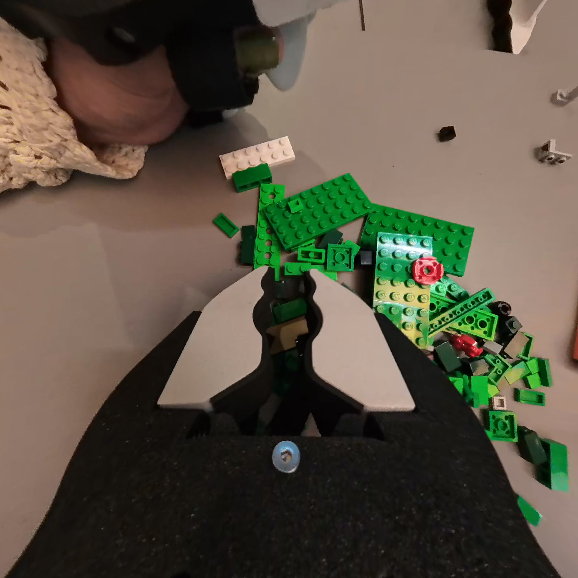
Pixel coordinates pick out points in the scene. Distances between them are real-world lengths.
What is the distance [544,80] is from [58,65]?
0.985ft

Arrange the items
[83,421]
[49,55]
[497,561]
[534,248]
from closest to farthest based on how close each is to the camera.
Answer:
[497,561] → [49,55] → [83,421] → [534,248]

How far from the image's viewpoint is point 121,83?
0.313ft

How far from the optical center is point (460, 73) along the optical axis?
0.177 m

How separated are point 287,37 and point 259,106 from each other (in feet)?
0.330

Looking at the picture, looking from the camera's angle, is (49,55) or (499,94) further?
(499,94)

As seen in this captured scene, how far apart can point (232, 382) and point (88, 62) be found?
132 millimetres

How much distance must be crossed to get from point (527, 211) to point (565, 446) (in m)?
0.145

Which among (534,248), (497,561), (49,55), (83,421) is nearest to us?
(497,561)

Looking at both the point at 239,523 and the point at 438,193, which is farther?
the point at 438,193

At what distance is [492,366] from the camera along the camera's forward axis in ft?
0.479

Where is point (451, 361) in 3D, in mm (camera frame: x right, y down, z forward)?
(96, 43, 143)

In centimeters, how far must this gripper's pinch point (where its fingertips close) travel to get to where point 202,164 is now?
9.7

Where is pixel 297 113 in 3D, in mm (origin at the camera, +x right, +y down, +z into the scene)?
(6, -123, 170)

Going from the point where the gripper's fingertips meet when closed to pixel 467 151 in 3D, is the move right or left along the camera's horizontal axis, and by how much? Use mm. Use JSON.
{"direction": "right", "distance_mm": 125}

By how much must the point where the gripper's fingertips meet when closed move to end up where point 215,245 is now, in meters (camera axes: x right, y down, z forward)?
(-0.048, -0.018, 0.014)

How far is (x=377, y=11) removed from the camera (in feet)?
0.712

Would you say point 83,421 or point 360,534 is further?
point 83,421

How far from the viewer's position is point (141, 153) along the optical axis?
0.522 feet

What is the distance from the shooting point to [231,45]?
0.230 ft

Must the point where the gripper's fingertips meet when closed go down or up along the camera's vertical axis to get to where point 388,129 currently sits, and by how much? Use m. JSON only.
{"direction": "up", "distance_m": 0.103}

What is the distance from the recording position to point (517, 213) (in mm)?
165

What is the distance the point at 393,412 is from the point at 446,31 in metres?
0.323

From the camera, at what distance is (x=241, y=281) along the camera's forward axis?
0.369 ft

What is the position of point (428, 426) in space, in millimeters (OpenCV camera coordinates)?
(34, 33, 58)

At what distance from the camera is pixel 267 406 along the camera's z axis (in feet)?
0.459

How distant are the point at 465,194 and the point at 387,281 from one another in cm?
9.2
